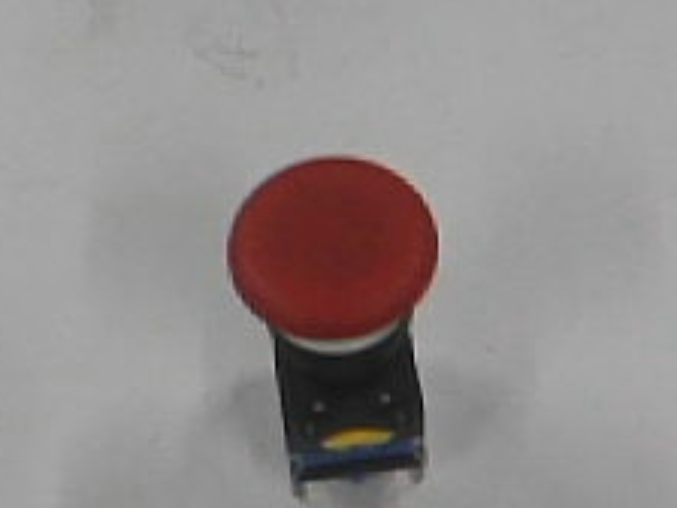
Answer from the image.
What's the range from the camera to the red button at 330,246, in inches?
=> about 10.7in
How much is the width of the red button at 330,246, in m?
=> about 0.038m
